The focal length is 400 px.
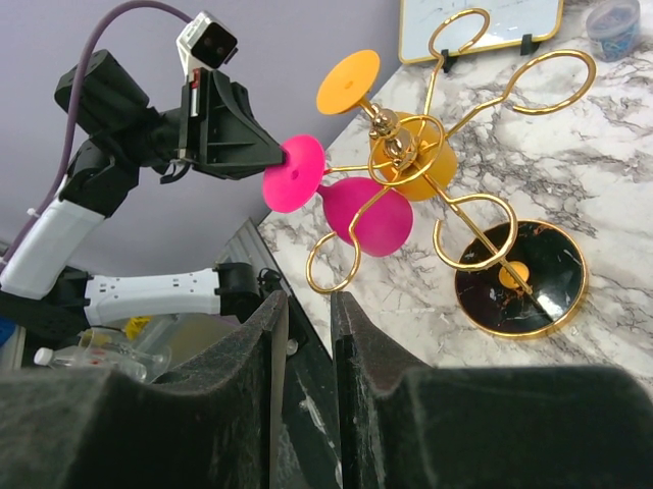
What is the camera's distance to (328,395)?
615 mm

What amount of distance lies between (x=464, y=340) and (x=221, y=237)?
63.1cm

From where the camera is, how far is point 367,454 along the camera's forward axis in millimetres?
60

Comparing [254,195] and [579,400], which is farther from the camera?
[254,195]

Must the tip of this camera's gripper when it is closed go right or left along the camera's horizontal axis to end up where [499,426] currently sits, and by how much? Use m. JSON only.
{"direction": "right", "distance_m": 0.020}

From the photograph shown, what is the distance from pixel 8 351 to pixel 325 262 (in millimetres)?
2431

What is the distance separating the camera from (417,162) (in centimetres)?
31.3

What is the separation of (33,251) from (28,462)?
1.871 feet

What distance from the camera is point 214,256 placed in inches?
38.52

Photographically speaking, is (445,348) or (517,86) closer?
(445,348)

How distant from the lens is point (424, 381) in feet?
0.111

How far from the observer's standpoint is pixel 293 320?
722 mm

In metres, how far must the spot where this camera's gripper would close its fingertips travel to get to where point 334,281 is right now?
0.560

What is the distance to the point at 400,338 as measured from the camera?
0.580 meters

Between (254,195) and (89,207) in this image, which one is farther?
(254,195)

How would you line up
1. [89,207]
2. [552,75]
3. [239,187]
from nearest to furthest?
1. [89,207]
2. [552,75]
3. [239,187]

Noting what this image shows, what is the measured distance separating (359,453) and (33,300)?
61.7cm

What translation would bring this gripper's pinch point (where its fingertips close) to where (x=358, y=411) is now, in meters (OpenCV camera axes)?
(0.011, 0.004, -0.096)

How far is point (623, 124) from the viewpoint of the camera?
509mm

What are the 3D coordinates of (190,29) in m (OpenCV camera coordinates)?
(-0.138, -0.218, 0.398)

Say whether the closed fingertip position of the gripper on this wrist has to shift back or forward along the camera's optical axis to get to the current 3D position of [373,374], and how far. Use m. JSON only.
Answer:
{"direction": "back", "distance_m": 0.077}

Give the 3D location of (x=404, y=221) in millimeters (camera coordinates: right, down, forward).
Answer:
(81, -26, 428)

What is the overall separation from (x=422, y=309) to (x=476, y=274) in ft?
0.309

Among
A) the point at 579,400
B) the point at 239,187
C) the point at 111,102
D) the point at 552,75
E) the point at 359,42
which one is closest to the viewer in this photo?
the point at 579,400

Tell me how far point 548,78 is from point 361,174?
0.342 metres

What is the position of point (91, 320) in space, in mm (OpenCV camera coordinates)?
(-349, 109, 586)

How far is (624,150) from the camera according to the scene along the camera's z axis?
0.496m
